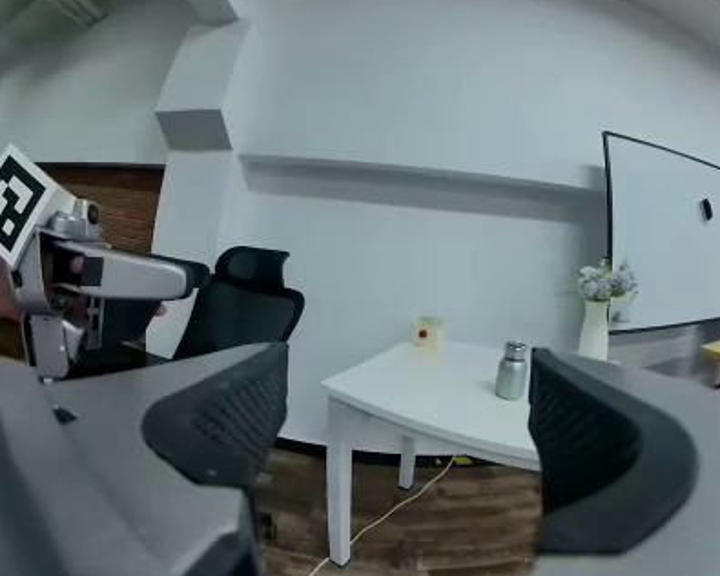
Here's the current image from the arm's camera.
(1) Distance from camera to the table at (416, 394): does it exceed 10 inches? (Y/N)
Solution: Y.
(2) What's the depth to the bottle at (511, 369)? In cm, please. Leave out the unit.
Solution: 63.9
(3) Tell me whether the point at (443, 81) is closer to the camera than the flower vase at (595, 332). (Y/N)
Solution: N.
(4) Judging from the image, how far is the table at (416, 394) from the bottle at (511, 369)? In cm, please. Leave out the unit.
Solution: 24.5
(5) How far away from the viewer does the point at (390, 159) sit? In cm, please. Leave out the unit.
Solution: 109.3
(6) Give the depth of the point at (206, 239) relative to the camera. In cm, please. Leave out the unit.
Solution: 121.0
